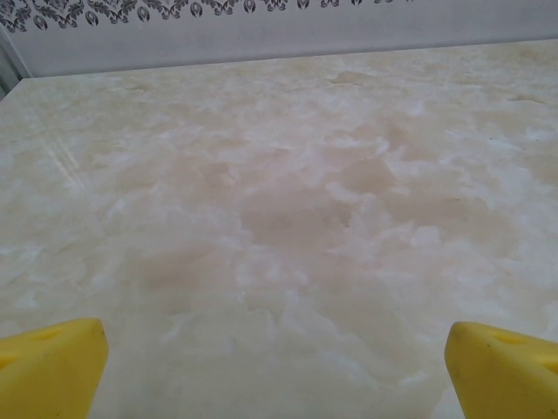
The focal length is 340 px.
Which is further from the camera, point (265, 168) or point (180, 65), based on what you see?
point (180, 65)

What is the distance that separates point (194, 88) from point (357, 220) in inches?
8.91

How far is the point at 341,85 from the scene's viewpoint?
335 mm

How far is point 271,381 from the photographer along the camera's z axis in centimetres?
16.0

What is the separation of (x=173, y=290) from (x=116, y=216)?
7.8cm

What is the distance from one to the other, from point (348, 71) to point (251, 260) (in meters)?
0.246

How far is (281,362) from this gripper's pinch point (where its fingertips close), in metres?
0.081

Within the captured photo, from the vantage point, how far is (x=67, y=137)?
0.997ft

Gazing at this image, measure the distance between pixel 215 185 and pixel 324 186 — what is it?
7.9 centimetres

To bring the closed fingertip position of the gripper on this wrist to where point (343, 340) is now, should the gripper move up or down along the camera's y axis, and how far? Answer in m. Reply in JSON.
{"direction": "down", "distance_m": 0.030}

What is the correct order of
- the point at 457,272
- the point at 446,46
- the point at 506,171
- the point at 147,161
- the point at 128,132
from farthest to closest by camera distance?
the point at 446,46
the point at 128,132
the point at 147,161
the point at 506,171
the point at 457,272

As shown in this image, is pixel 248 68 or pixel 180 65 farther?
pixel 180 65

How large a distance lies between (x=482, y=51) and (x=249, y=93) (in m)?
0.257

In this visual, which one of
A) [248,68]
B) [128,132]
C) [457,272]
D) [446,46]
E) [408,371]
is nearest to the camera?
[408,371]

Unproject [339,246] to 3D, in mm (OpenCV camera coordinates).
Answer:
(40, 21, 208)

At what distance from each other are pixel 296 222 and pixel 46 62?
37.7 cm

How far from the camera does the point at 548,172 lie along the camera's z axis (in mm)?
239

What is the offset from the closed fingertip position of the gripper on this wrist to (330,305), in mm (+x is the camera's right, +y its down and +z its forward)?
(30, 15, 90)

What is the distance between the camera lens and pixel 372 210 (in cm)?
22.5

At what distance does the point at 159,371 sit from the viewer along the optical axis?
166 mm

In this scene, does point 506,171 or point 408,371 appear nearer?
point 408,371

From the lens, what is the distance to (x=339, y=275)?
195mm

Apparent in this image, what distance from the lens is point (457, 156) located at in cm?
25.5

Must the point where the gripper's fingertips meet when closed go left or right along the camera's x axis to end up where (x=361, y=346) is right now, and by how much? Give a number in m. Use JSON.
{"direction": "right", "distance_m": 0.043}

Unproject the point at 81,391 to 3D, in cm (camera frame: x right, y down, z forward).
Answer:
(-4.8, 4.5, 8.5)

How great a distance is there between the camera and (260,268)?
0.661ft

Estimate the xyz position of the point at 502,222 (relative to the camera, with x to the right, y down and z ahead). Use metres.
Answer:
(0.143, 0.006, 0.213)
